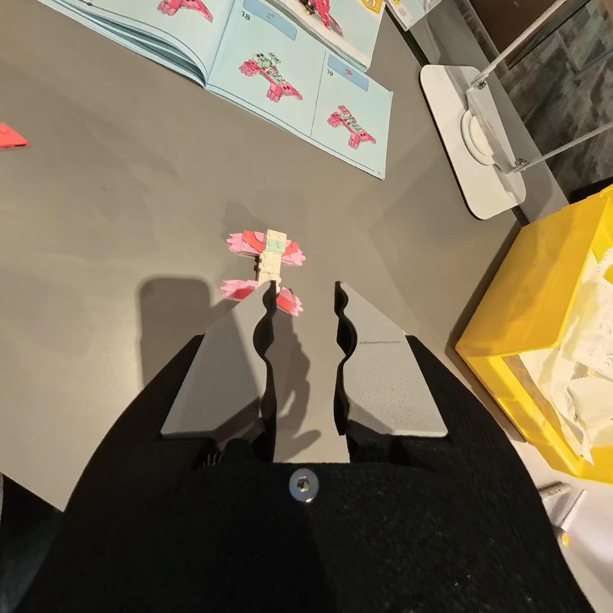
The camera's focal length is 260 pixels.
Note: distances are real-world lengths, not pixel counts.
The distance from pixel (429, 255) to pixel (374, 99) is 19.8 cm.
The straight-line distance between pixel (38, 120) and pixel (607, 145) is 436.3 cm.
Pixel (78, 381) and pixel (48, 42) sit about 23.5 cm from each other.
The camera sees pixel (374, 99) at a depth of 30.7 cm.
